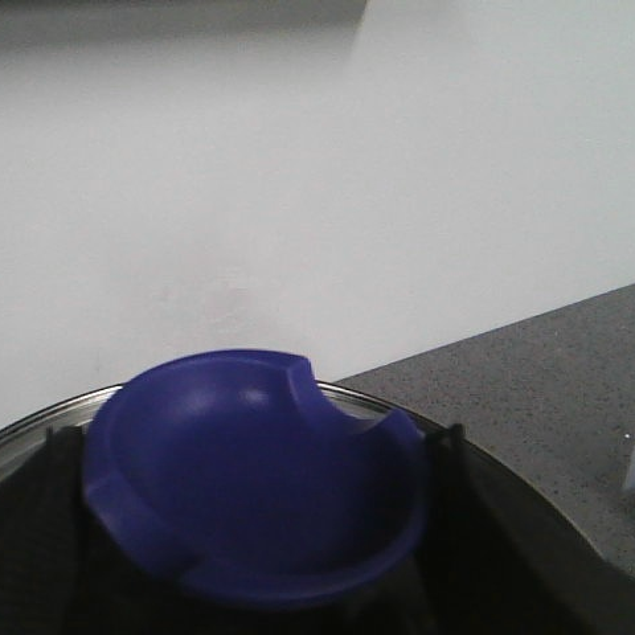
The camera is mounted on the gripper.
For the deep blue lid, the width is 2.1 inches.
